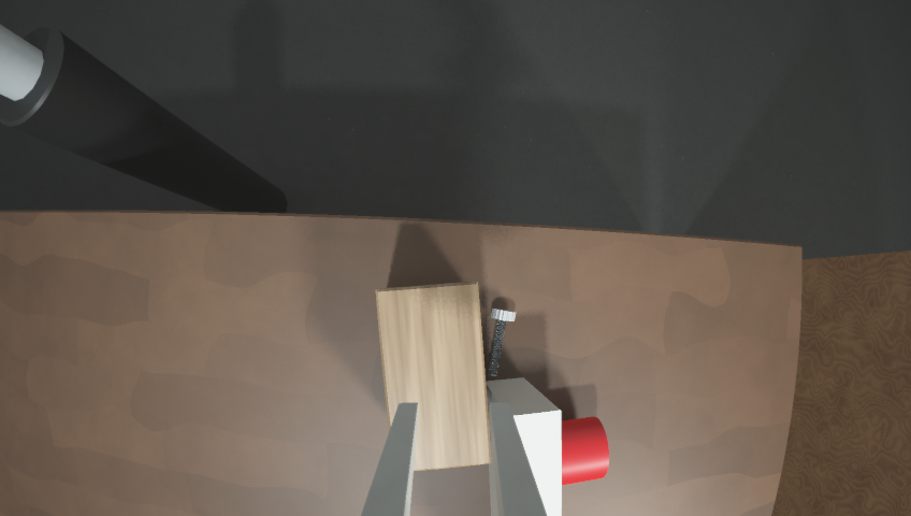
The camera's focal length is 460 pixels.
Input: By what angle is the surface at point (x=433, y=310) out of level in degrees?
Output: about 0 deg
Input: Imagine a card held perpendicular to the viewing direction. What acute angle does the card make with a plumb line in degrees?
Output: about 85 deg
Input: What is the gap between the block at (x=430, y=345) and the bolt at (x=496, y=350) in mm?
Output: about 9 mm
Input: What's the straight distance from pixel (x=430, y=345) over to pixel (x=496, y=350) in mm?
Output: about 74 mm
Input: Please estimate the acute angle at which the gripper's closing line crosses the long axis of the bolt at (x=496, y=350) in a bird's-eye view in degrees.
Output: about 80 deg
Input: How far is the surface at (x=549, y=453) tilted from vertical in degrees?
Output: about 90 deg
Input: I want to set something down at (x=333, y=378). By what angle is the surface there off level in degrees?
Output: about 0 deg
